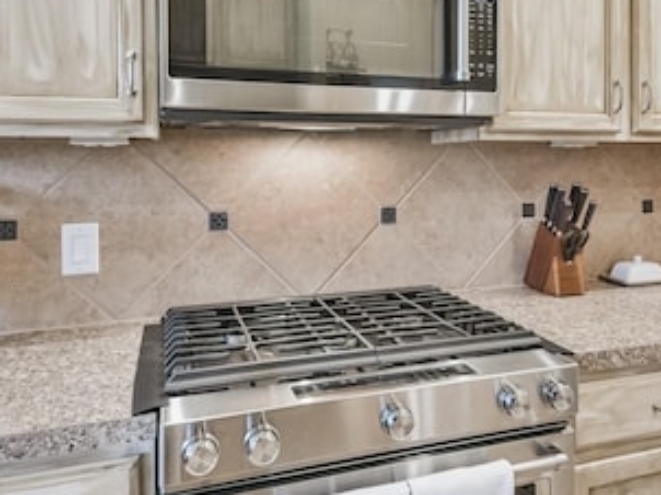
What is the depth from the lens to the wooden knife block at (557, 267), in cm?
199.8
